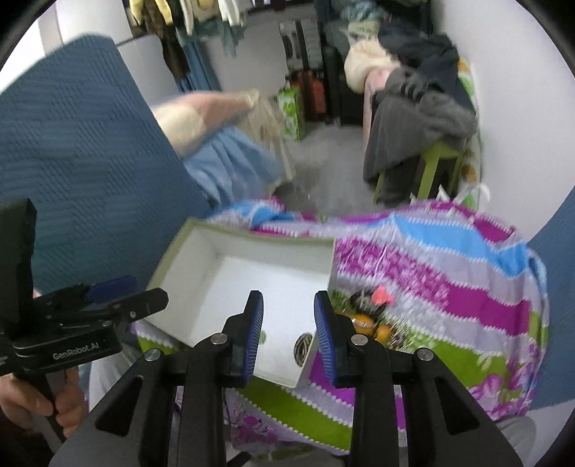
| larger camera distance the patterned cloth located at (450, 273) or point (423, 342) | patterned cloth located at (450, 273) |
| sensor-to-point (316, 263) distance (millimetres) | 330 |
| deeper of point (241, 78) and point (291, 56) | point (241, 78) |
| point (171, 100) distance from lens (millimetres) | 448 |
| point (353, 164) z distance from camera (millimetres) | 1204 |
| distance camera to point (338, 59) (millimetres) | 1057 |
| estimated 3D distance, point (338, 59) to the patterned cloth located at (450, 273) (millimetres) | 1391 |
